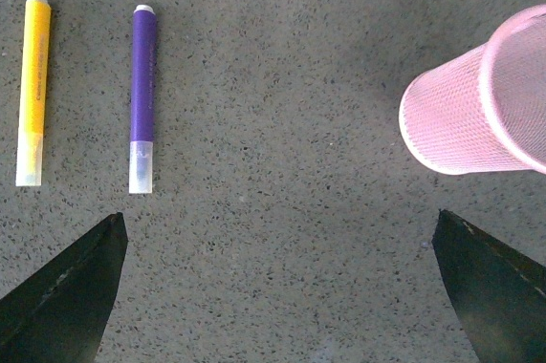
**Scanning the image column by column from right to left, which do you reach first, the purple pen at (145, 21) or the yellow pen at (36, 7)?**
The purple pen.

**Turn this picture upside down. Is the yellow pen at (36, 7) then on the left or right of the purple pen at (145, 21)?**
Right.

